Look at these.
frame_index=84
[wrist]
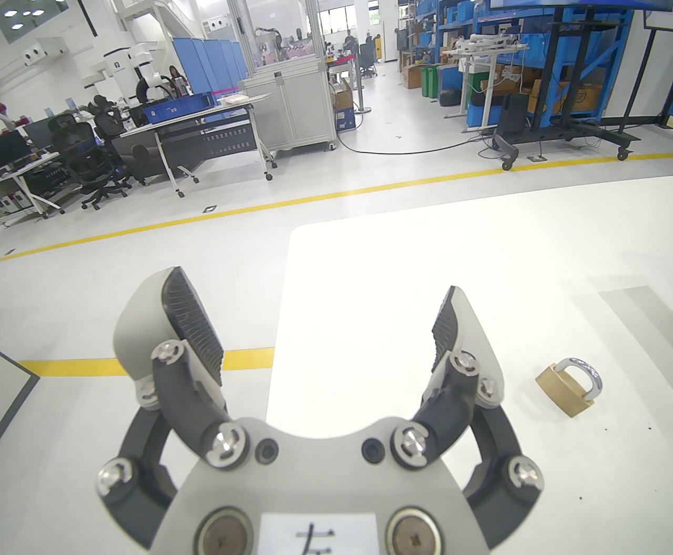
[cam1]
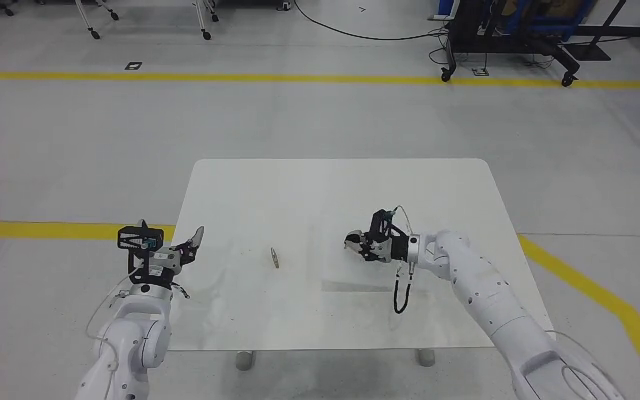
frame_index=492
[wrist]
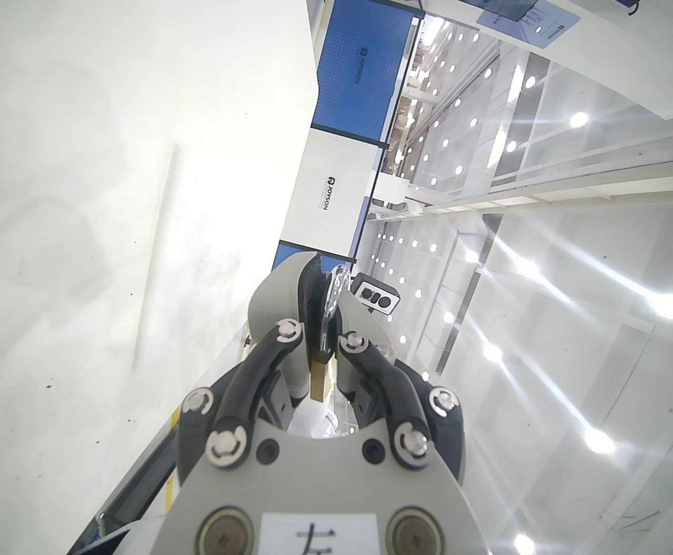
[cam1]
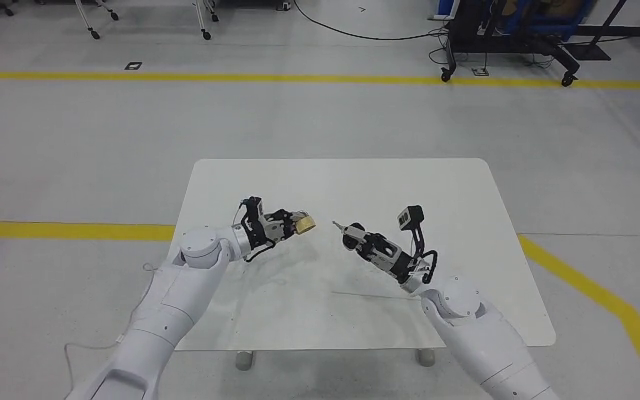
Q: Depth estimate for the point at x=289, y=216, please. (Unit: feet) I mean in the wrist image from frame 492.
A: about 9.9 ft
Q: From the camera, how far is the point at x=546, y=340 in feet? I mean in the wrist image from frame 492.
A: about 17.5 ft
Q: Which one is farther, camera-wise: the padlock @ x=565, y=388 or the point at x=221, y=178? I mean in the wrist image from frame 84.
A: the point at x=221, y=178
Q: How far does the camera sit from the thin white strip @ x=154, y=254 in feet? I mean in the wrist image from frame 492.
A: about 0.6 ft
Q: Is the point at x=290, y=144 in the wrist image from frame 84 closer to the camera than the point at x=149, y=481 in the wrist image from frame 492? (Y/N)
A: N
